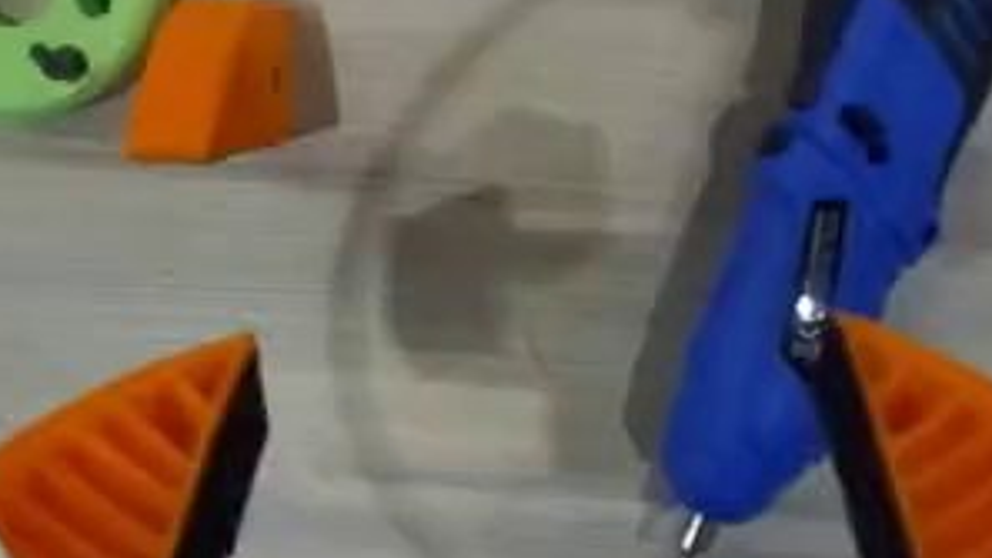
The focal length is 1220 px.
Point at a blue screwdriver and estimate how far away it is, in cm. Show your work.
Position in the image: (846, 188)
Edge pixels: (768, 131), (939, 196)
Size in pixels = √((939 − 768)² + (196 − 131)²) = 183 px
Physical size ≈ 4.9 cm
Depth = focal length × physical size / size in pixels = 1220 × 4.9 / 183 = 32.7 cm
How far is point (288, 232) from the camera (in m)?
0.374
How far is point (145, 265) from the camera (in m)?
0.377
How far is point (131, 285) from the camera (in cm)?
37.9
